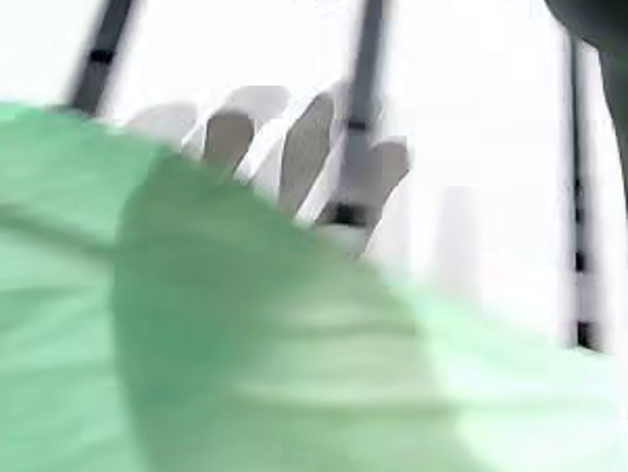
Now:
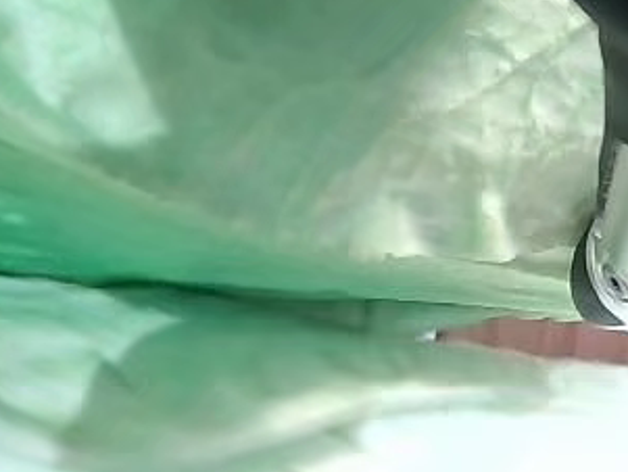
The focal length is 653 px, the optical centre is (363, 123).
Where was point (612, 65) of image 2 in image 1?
on the gripper
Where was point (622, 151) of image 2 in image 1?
on the gripper
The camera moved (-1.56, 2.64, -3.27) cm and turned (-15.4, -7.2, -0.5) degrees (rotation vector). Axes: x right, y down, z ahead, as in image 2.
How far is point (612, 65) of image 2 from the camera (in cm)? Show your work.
Same point in image 1: it moves with the camera, so can't triangulate
Depth by eye ≈ 7.7 cm
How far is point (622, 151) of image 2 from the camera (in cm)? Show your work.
Same point in image 1: it moves with the camera, so can't triangulate
Depth by eye ≈ 8.7 cm
